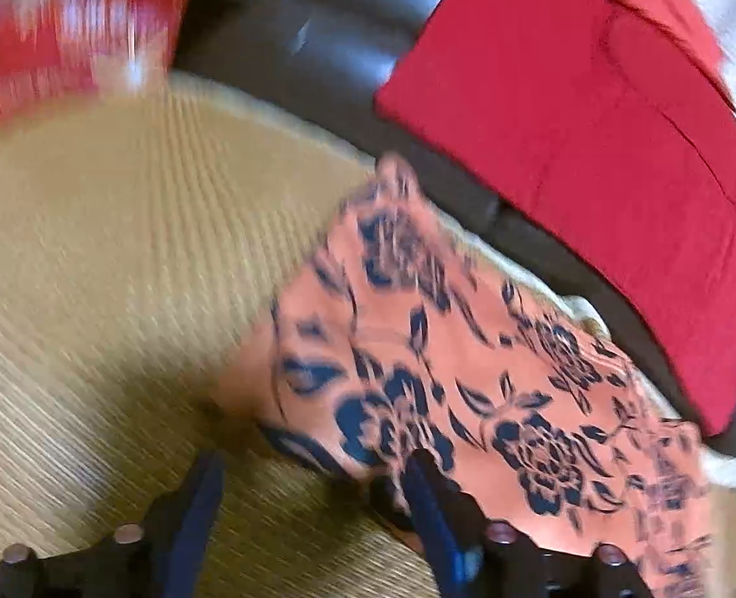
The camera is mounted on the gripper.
camera range to the ribbed woven mat at [22, 299] - 15 cm
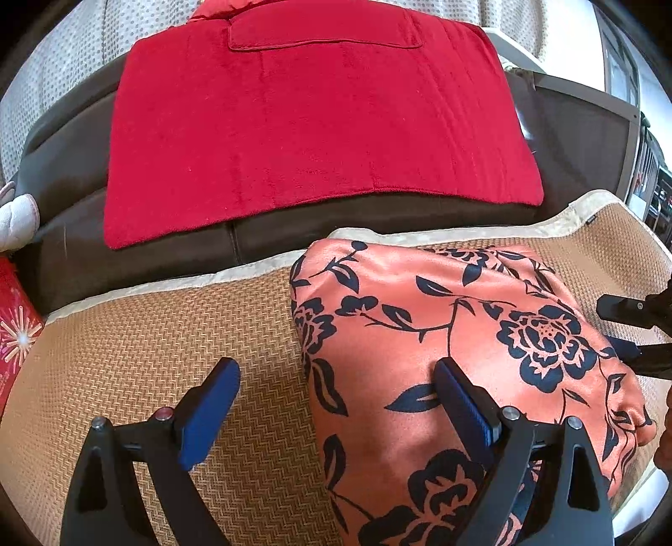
camera range to the red towel at [315, 126] - 32 cm
